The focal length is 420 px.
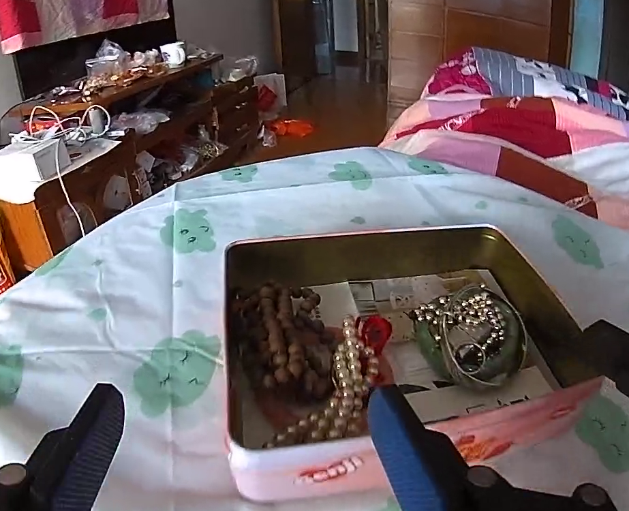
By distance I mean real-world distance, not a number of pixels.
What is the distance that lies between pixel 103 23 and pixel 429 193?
4.925ft

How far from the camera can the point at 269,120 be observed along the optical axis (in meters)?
2.44

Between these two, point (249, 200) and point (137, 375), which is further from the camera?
point (249, 200)

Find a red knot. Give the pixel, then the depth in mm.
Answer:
(377, 336), 228 mm

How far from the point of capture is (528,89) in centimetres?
110.5

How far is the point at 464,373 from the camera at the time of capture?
0.688 ft

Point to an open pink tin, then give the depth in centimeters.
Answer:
[295, 475], 15.4 centimeters

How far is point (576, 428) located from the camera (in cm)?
19.5

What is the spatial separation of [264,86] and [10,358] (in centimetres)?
268.1

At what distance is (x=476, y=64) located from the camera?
4.086 ft

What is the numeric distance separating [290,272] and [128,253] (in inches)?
5.35

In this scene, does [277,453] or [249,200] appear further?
[249,200]

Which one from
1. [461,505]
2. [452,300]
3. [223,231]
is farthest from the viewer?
[223,231]

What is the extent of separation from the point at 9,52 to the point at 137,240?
46.64 inches

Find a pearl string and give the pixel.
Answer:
(343, 390)

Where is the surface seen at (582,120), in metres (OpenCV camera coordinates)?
(0.581, -0.288, 0.728)

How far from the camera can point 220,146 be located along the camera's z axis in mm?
1811

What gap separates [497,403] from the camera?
212mm

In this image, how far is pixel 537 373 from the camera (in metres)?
0.23

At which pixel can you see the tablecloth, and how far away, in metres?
[118,288], 0.277 metres

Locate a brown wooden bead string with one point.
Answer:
(281, 343)

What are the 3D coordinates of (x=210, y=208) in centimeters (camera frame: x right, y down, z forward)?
(-9.3, -4.3, 37.0)
